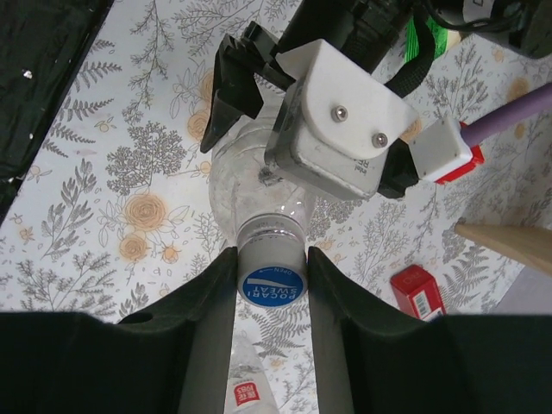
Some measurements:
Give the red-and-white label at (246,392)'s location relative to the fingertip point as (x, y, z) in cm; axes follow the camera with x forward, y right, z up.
(19.8, -3.0, -16.9)
